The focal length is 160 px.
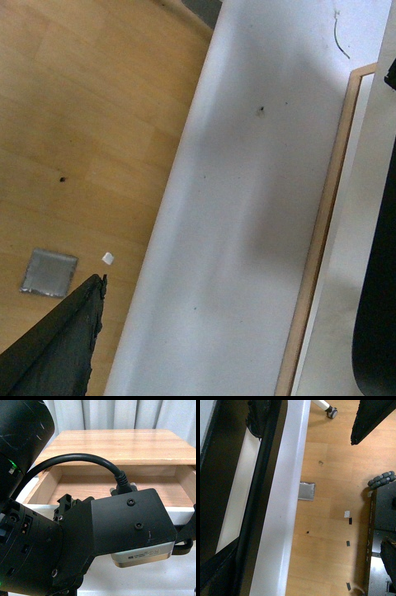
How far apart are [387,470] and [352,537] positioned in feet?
1.455

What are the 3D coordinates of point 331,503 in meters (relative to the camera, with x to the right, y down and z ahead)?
(0.195, 0.030, 0.958)

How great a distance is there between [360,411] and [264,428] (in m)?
0.059

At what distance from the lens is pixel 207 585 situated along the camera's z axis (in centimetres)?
6.2

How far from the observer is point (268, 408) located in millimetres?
98

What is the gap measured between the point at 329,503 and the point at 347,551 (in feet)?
0.948

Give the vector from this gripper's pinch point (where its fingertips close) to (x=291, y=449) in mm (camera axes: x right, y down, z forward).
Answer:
(-19, -103, 168)

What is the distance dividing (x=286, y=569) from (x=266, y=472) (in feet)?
0.620

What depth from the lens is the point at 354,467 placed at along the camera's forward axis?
97.7 cm

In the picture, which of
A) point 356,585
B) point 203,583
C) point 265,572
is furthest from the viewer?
point 356,585

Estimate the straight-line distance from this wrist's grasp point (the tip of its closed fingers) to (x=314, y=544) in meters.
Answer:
0.869

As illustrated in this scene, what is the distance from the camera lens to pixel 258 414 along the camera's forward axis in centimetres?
10.0

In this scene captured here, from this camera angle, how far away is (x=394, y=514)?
2.504 ft

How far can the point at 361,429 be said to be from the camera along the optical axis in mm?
104

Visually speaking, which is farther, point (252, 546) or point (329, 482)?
point (329, 482)

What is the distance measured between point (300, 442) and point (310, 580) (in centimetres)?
84.6

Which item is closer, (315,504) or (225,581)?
(225,581)

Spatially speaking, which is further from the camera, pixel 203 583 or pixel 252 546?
pixel 252 546

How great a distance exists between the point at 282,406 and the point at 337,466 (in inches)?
37.13

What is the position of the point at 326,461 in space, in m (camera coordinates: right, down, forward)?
(0.176, -0.224, 1.014)

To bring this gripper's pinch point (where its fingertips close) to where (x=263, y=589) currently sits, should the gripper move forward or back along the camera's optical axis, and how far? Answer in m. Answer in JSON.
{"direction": "forward", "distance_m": 0.130}

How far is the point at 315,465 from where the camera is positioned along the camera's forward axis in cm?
102.0

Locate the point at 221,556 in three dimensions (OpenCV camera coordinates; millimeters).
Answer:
(-36, 27, 75)

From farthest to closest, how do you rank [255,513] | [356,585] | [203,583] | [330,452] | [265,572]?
[330,452] > [356,585] > [265,572] > [255,513] > [203,583]

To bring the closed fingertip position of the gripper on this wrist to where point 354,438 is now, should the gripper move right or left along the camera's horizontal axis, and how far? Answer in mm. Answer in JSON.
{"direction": "right", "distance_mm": 30}

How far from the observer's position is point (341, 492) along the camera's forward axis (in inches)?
37.81

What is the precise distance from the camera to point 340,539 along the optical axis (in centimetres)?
91.6
